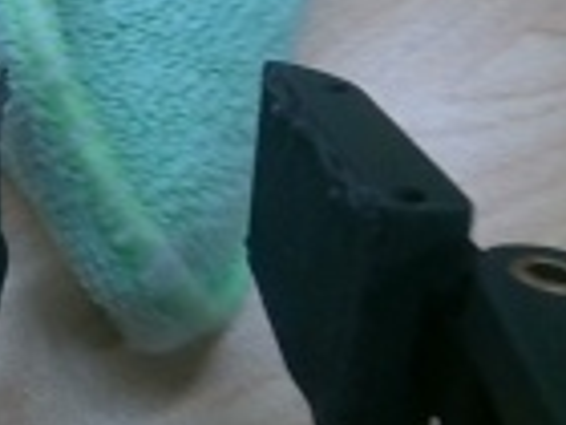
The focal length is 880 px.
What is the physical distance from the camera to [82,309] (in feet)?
0.452

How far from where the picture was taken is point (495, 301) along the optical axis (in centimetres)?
7.6

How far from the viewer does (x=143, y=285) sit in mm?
108

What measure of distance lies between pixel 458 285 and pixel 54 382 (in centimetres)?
7.4

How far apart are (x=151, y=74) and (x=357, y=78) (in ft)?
0.165

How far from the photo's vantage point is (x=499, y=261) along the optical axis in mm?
81

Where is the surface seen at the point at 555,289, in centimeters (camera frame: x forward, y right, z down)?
(7.9, 2.1, 0.6)

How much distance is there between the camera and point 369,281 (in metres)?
0.079

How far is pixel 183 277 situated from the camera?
0.111m

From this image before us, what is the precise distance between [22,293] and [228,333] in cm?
3.3

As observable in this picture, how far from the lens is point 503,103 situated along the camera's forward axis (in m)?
0.168

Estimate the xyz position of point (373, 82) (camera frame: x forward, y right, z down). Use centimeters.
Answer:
(16.4, 1.5, -2.3)

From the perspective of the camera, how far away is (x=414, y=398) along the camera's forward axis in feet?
0.280

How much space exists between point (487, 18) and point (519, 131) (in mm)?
24

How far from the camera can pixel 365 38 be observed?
16.8cm

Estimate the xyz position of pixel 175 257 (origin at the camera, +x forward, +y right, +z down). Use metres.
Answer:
(0.112, -0.014, 0.006)
